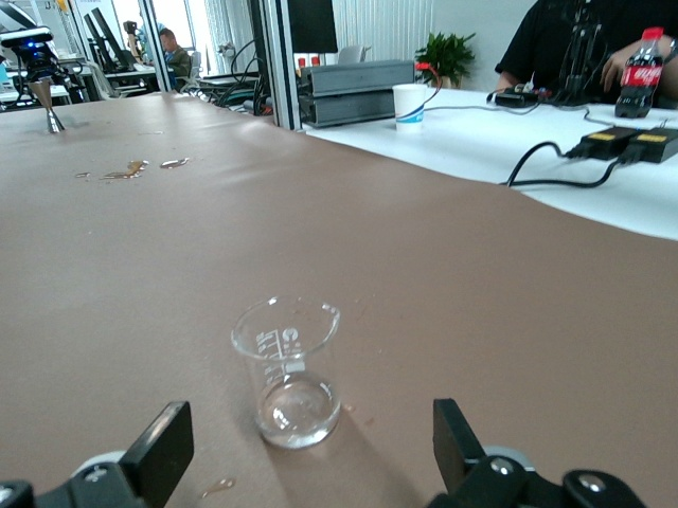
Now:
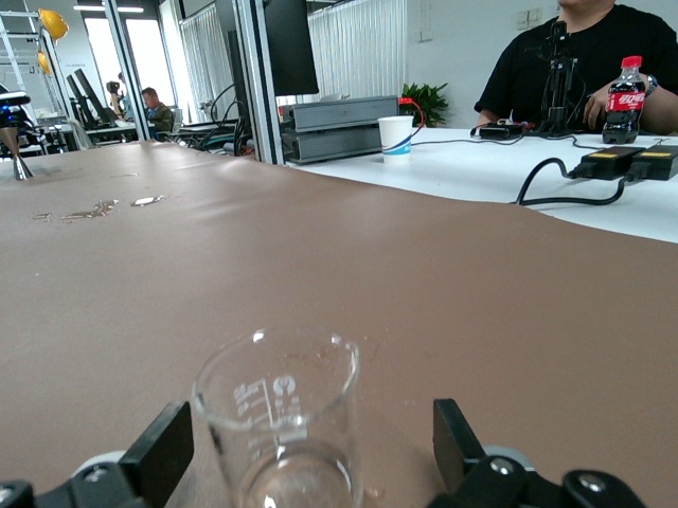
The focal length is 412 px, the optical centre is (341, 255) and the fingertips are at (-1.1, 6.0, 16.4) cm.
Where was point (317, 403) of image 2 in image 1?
[311, 346]
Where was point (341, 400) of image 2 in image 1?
[325, 345]
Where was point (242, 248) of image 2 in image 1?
[260, 216]
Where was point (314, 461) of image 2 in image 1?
[309, 386]
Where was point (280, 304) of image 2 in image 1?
[291, 271]
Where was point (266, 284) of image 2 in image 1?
[281, 252]
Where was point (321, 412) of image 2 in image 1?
[311, 351]
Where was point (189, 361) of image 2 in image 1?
[221, 314]
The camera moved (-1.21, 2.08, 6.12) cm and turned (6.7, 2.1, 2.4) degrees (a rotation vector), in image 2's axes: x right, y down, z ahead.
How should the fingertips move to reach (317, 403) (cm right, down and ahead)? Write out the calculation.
Match in image 1: (311, 346)
Lens distortion: small, but the parallax is too slight for a reliable depth
Estimated depth: about 19.1 cm
Right of the camera = (x - centre x) * depth / focal length = (317 - 341) * 19.1 / 412 = -1.1 cm
Down from the camera = (y - centre y) * depth / focal length = (403 - 255) * 19.1 / 412 = 6.9 cm
From the fingertips = (right, down, depth) - fingertips = (-1.1, 6.9, 19.1) - (-1.1, 6.0, 16.4) = (0.0, 0.9, 2.7) cm
Would the fingertips close on that exact spot? no
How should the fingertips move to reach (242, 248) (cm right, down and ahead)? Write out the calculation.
Match in image 1: (260, 216)
Lens distortion: small
Without the rotation = (260, 216) rotated by (-6.7, -2.1, -2.4) degrees = (244, 268)
Parallax in y = 268 - 248 = 20 px
Pixels from centre = 268 - 255 = 13 px
Depth = (focal length * move down - pixels from centre * move ahead) / parallax = (412 * 2.08 - 13 * 6.12) / 20 = (856.96 - 79.56) / 20 = 777.4 / 20 = 38.9 cm
Right of the camera = (x - centre x) * depth / focal length = (242 - 341) * 38.9 / 412 = -9.3 cm
Down from the camera = (y - centre y) * depth / focal length = (248 - 255) * 38.9 / 412 = -0.7 cm
From the fingertips = (right, down, depth) - fingertips = (-9.3, -0.7, 38.9) - (-1.1, 6.0, 16.4) = (-8.2, -6.7, 22.5) cm
Would the fingertips close on that exact spot? no
